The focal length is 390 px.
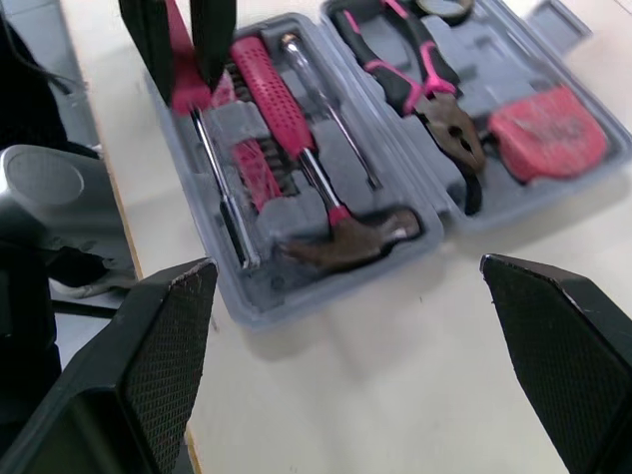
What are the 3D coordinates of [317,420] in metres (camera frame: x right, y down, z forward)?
(0.001, 0.089, 0.187)

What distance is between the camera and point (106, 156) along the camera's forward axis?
0.259m

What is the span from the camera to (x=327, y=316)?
0.204m

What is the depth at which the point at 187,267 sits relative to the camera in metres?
0.089

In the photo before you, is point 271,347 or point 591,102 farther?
point 591,102

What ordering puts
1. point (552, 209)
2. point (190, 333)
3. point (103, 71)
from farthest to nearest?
1. point (103, 71)
2. point (552, 209)
3. point (190, 333)

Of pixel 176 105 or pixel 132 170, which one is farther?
pixel 132 170

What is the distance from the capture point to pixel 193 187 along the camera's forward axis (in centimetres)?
22.7

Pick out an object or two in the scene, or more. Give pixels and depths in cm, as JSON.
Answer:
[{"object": "pink tape measure", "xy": [550, 132], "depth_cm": 22.2}, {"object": "hammer", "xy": [346, 237], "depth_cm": 20.6}, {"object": "pink-handled screwdriver", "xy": [266, 84], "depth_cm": 25.4}, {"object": "thin tester", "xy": [330, 108], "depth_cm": 25.0}]

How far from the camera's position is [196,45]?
18.5 cm

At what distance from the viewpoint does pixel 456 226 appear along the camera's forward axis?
211mm

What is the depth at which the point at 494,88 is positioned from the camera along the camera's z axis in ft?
0.809

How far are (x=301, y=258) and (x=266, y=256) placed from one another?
2.0 cm

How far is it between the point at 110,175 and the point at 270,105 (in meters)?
0.115

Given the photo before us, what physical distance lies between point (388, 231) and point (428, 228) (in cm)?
2.1

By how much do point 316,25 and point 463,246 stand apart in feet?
0.604

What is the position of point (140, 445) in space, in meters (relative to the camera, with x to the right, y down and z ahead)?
(-0.028, 0.033, 0.061)

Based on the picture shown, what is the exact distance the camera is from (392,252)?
0.202 metres
